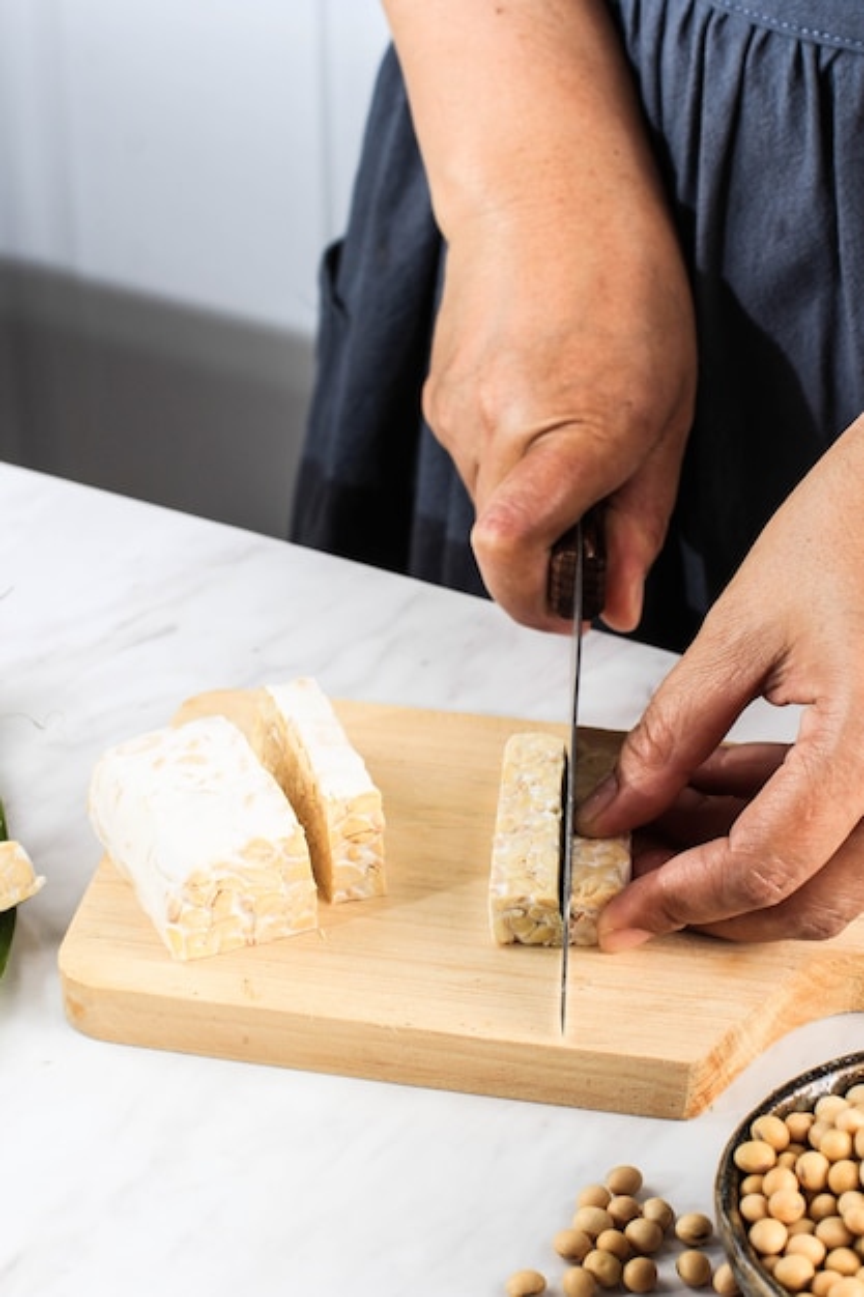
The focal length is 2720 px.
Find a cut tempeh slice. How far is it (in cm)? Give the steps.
Pixel: (204, 838)
Edges: (131, 740), (278, 937)
Size in pixels = sqrt((278 - 131)**2 + (937 - 740)**2) = 246 px
Actual size ~ 7.2 cm
Distance from the camera = focal length * actual size / size in pixels = 2720 * 7.2 / 246 = 79.6 cm
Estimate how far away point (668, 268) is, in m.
0.930
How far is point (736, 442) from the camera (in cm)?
97.3
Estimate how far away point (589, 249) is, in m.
0.919
